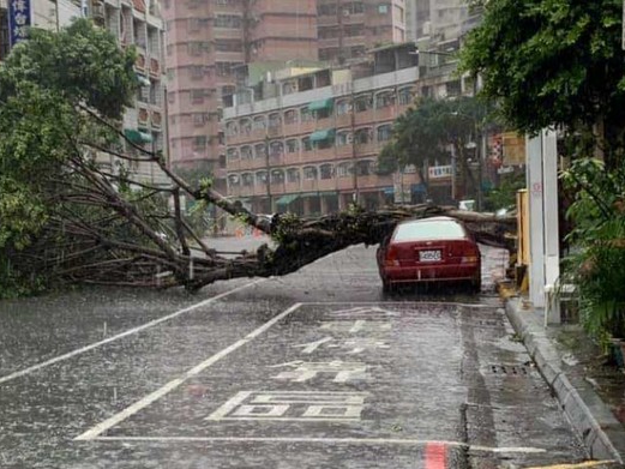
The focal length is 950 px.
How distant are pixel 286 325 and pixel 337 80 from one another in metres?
65.9

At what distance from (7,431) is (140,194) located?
13.5 metres

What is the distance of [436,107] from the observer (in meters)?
60.9

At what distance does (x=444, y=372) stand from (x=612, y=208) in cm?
241

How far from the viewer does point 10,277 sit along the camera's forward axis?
1955 cm

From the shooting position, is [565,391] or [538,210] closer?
[565,391]

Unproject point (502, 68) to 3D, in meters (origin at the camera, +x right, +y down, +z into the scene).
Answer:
(1.79, -1.56, 8.97)

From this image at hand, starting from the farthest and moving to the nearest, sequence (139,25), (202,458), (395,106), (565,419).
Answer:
(395,106) → (139,25) → (565,419) → (202,458)

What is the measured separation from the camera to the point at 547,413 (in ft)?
26.1

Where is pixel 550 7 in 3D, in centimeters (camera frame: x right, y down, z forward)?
(206, -197, 823)

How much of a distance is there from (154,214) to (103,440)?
565 inches

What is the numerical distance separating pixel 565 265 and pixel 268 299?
965 centimetres

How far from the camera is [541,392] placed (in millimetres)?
8902

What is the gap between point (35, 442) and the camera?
23.1 feet

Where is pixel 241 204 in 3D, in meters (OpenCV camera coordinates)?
(-1.54, -0.65, 20.70)

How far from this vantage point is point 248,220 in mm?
19773

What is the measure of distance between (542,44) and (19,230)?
41.3ft

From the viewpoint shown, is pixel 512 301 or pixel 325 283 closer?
pixel 512 301

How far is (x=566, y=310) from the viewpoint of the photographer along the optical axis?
41.3 feet

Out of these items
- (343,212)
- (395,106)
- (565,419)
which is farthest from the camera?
(395,106)

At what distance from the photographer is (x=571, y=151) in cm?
1233

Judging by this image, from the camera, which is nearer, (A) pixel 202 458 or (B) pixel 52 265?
(A) pixel 202 458

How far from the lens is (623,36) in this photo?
7369mm
